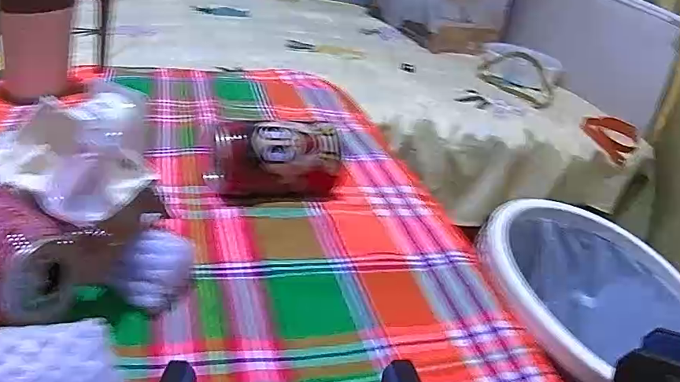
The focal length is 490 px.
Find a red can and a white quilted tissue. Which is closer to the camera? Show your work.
Red can: at (260, 158), depth ≈ 30.5 cm
White quilted tissue: at (7, 371), depth ≈ 15.6 cm
Comparison: 15.6 < 30.5
Closer to the camera: white quilted tissue
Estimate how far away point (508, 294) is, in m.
0.288
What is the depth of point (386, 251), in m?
0.306
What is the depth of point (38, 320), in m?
0.205
